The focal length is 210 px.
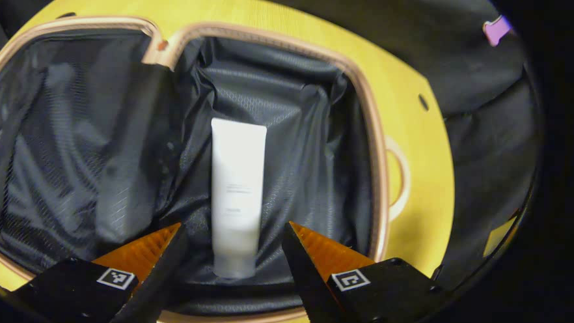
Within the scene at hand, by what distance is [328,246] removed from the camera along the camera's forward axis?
0.118 metres

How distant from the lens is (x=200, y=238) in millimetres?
163

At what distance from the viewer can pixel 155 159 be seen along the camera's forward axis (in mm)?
126

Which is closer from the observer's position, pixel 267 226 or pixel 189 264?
pixel 189 264

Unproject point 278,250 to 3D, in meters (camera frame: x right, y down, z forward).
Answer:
(-0.004, 0.108, 0.204)

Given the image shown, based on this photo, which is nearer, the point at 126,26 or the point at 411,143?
the point at 126,26

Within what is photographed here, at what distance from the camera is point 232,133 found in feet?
0.597

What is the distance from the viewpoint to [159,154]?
0.131m

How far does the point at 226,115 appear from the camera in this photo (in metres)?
0.201

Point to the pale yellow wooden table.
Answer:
(424, 146)

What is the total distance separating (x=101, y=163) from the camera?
105 millimetres

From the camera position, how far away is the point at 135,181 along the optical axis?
0.103 meters

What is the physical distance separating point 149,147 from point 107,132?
0.148 feet

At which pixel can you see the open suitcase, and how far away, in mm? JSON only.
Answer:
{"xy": [375, 166], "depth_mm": 202}

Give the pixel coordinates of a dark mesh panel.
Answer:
(53,146)

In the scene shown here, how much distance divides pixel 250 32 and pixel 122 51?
133 millimetres

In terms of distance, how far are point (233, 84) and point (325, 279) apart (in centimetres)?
22.0

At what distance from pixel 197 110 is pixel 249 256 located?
17.1cm

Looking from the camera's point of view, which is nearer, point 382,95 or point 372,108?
point 372,108

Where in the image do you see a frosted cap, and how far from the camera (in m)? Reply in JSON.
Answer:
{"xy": [234, 266], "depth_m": 0.164}

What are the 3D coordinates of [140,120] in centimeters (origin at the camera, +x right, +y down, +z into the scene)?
(-9.7, -3.0, 10.9)
